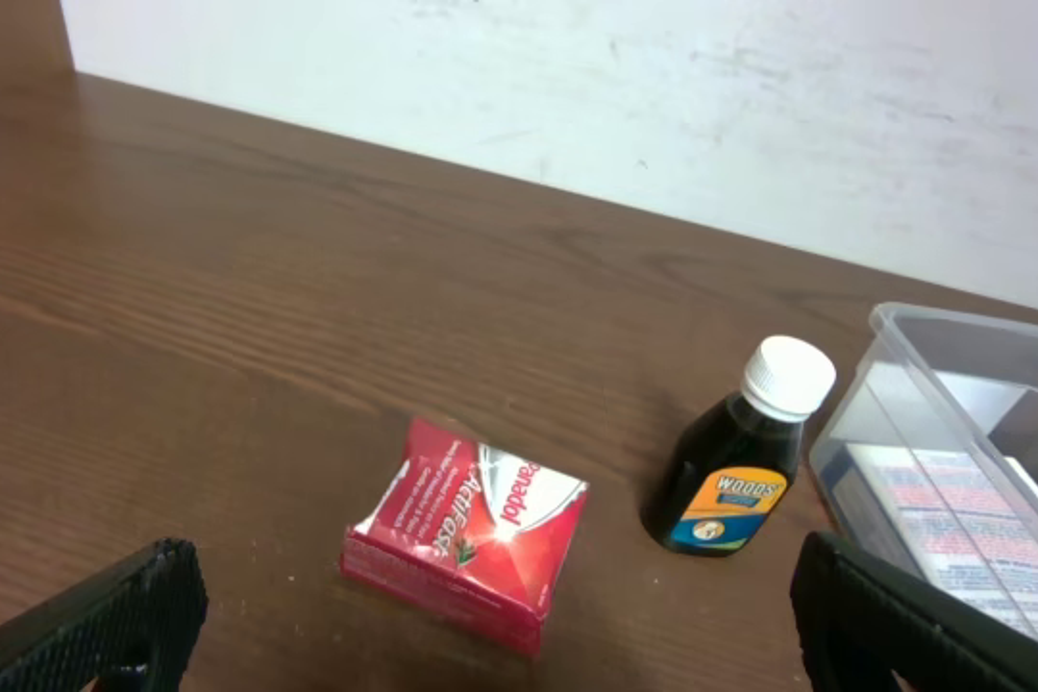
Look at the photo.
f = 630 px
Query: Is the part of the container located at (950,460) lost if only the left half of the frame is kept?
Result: yes
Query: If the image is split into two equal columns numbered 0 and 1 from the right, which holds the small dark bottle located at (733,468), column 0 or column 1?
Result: column 0
